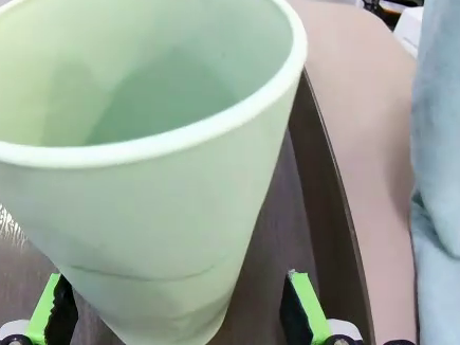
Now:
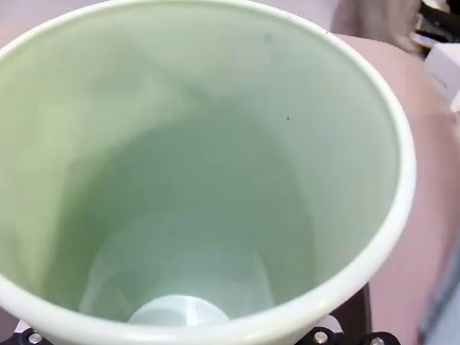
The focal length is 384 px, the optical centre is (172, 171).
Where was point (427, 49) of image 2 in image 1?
[397, 14]
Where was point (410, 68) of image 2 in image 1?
[370, 25]
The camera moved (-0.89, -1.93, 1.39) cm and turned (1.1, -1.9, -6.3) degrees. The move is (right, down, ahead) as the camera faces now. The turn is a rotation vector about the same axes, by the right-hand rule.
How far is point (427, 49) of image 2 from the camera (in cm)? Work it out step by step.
In image 1: (397, 14)
Lens distortion: too large to triangulate
Estimated depth ≈ 195.8 cm
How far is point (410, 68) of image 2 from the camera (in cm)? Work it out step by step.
In image 1: (370, 25)
Lens distortion: too large to triangulate
Estimated depth ≈ 38.5 cm
